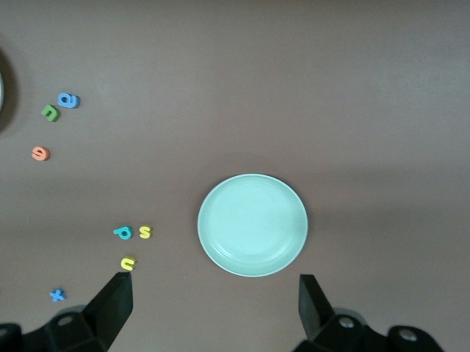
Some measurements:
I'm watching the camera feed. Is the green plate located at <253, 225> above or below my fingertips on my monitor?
Above.
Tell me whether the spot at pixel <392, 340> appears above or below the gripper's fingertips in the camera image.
Below.
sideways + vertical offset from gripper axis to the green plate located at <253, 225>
Right: 0.046 m, down: 0.075 m.
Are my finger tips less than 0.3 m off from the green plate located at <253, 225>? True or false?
False.
